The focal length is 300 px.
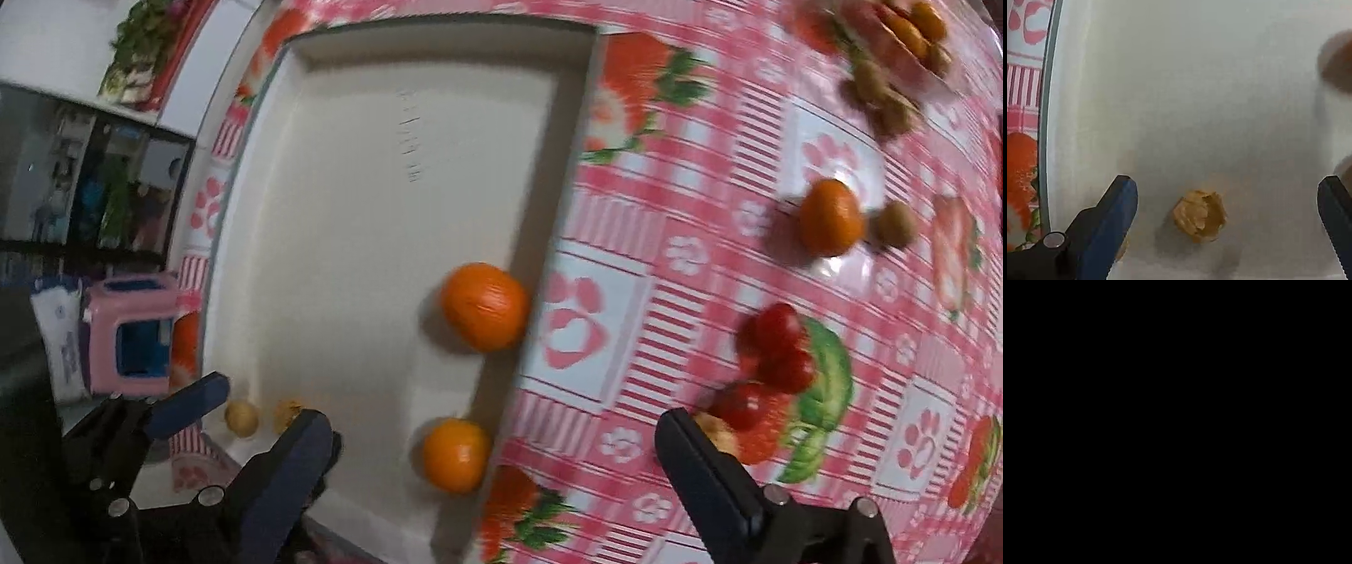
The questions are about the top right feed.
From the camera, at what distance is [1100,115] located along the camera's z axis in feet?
0.59

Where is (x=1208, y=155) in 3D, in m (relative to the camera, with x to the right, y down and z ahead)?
(0.016, 0.009, 0.168)

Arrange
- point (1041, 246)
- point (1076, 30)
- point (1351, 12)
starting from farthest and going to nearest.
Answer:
point (1076, 30)
point (1351, 12)
point (1041, 246)

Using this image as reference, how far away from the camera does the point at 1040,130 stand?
0.502 ft

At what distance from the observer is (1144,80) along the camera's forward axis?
172 mm

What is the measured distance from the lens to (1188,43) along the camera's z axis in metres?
0.17

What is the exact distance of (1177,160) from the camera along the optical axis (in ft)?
0.56

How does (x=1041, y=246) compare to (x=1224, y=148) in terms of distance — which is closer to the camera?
(x=1041, y=246)

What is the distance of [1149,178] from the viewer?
0.576ft

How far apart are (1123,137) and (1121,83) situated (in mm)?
32

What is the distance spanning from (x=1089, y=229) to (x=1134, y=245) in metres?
0.10

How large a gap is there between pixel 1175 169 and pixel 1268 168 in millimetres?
53

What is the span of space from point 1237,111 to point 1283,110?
0.03 metres

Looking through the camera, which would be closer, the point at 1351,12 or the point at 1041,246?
the point at 1041,246

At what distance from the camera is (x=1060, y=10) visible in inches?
5.85

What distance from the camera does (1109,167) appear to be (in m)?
0.18

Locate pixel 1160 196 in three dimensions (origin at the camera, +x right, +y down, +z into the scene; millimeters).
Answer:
(-11, 33, 175)

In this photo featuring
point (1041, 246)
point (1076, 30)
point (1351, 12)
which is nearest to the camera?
point (1041, 246)

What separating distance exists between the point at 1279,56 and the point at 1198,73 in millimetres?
47

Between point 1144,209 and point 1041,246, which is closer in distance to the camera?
point 1041,246

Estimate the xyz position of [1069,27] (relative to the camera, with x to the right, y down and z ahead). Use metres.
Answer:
(-0.067, -0.063, 0.160)

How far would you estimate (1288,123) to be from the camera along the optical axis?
158 mm

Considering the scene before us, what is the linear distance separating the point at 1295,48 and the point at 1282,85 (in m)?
0.02
